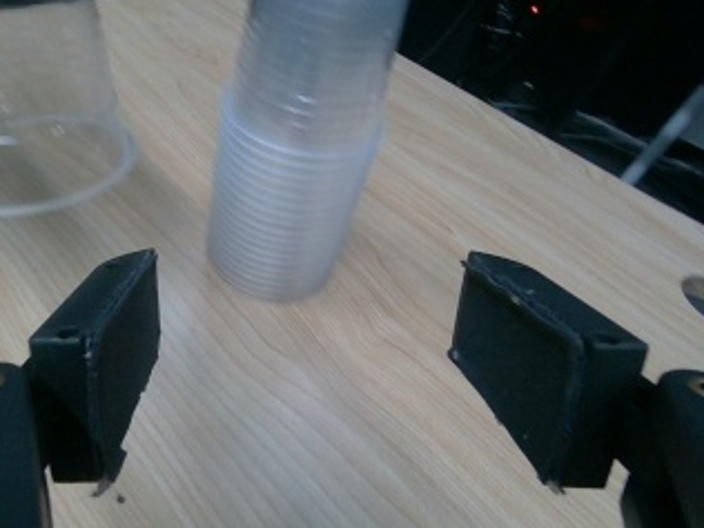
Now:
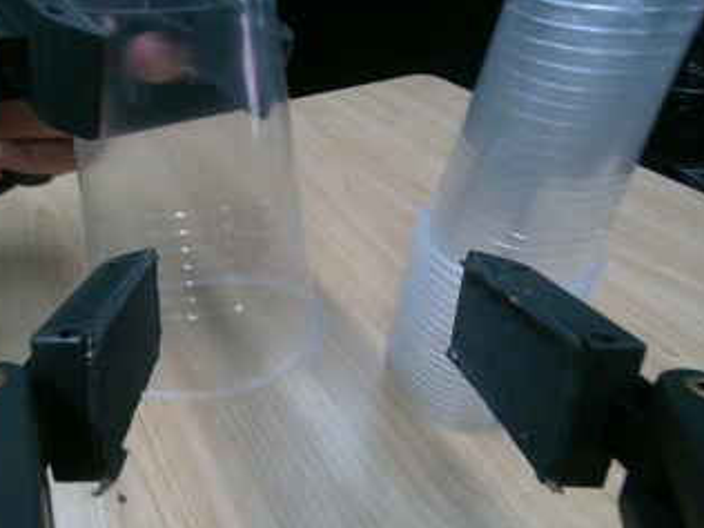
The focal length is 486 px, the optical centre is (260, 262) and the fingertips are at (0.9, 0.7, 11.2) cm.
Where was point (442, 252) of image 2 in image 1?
[246, 127]
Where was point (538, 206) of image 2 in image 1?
[322, 68]
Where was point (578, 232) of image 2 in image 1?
[358, 96]
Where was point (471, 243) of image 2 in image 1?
[268, 114]
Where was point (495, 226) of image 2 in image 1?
[286, 91]
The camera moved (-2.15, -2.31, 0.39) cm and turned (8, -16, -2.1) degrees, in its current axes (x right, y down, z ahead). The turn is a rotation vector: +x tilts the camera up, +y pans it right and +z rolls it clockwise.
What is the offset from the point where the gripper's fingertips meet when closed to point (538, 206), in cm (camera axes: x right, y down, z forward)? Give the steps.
Same point in image 1: (322, 68)
Lens distortion: small
With the camera's turn undone = (322, 68) rotated by (-8, 16, 2.1) degrees = (469, 136)
Parallax in y = 136 - 206 = -70 px
Pixels from centre = 136 - 262 = -126 px
Depth = (focal length * move down - pixels from centre * move ahead) / parallax = (486 * (-2.31) - (-126) * 0.39) / (-70) = (-1122.66 - (-49.14)) / (-70) = -1073.52 / (-70) = 15.3 cm
Right of the camera = (x - centre x) * depth / focal length = (538 - 260) * 15.3 / 486 = 8.8 cm
Down from the camera = (y - centre y) * depth / focal length = (206 - 262) * 15.3 / 486 = -1.8 cm
From the fingertips = (right, down, depth) - fingertips = (8.8, -1.8, 15.3) - (0.9, 0.7, 11.2) = (7.9, -2.5, 4.1) cm
Is that point where the fingertips would close? no
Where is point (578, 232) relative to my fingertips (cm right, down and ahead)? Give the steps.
Same point in image 1: (358, 96)
Lens distortion: small
With the camera's turn undone = (358, 96) rotated by (-8, 16, 2.1) degrees = (510, 163)
Parallax in y = 163 - 232 = -69 px
Pixels from centre = 163 - 262 = -99 px
Depth = (focal length * move down - pixels from centre * move ahead) / parallax = (486 * (-2.31) - (-99) * 0.39) / (-69) = (-1122.66 - (-38.61)) / (-69) = -1084.05 / (-69) = 15.7 cm
Right of the camera = (x - centre x) * depth / focal length = (578 - 260) * 15.7 / 486 = 10.3 cm
Down from the camera = (y - centre y) * depth / focal length = (232 - 262) * 15.7 / 486 = -1.0 cm
From the fingertips = (right, down, depth) - fingertips = (10.3, -1.0, 15.7) - (0.9, 0.7, 11.2) = (9.4, -1.7, 4.5) cm
Is that point where the fingertips would close? no
